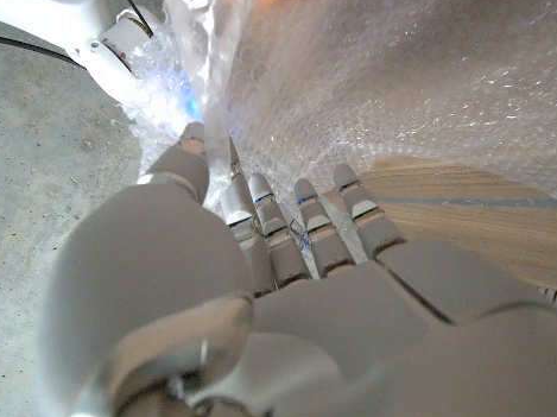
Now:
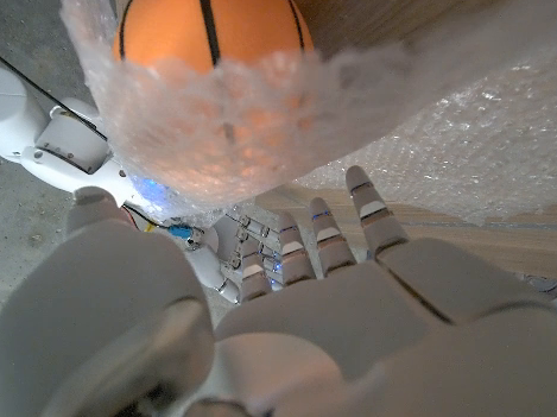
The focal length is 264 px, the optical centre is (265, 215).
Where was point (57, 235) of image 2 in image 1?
[106, 148]
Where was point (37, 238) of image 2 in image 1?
[89, 144]
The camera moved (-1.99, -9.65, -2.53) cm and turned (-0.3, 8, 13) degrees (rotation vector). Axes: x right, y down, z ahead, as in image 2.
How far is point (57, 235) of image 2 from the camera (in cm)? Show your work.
Match in image 1: (106, 148)
Lens distortion: small, but non-square pixels can throw off triangulation
Estimated depth ≈ 60.2 cm
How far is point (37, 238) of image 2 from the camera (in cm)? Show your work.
Match in image 1: (89, 144)
Lens distortion: small, but non-square pixels can throw off triangulation
Estimated depth ≈ 58.5 cm
